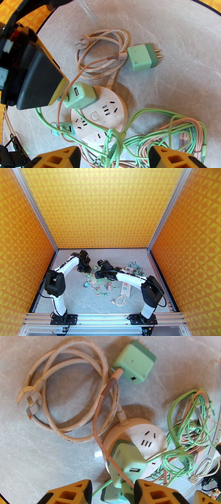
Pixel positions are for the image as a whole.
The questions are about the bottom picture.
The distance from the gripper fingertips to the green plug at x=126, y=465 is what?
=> 20 mm
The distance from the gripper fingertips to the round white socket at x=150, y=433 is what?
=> 87 mm
